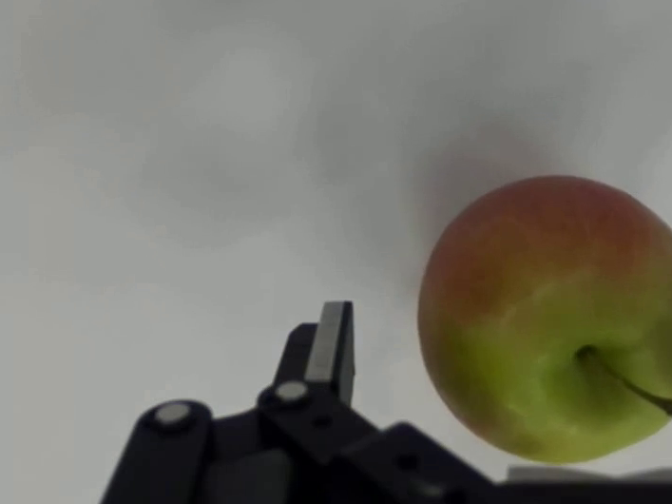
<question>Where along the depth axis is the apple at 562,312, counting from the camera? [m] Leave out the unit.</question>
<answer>0.124</answer>
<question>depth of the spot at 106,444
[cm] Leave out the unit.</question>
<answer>20.5</answer>
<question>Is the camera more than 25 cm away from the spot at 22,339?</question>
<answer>no</answer>
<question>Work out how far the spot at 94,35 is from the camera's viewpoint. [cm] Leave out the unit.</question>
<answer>16.5</answer>
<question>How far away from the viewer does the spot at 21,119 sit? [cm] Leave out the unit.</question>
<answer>17.1</answer>
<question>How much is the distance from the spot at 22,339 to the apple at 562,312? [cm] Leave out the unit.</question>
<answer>14.9</answer>
